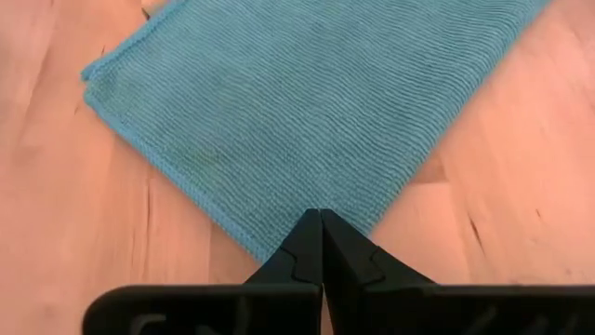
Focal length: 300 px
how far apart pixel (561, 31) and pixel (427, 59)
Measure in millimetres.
65

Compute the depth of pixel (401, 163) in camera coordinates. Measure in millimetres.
116

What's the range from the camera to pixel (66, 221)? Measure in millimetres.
119

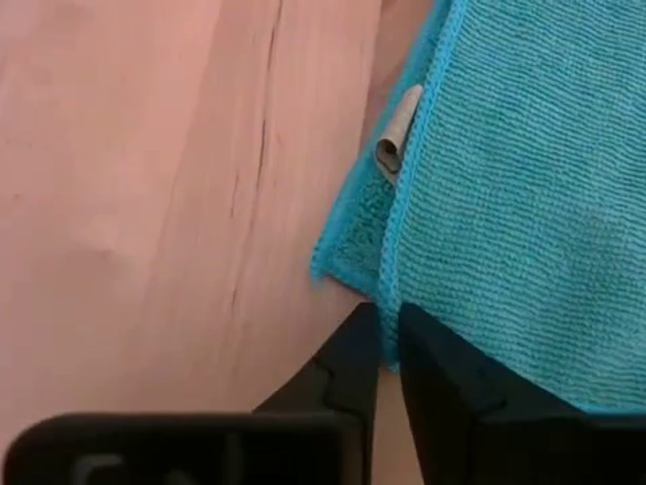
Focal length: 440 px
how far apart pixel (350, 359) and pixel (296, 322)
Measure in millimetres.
35

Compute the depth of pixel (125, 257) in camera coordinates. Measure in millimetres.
108

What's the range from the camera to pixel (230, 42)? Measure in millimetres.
121

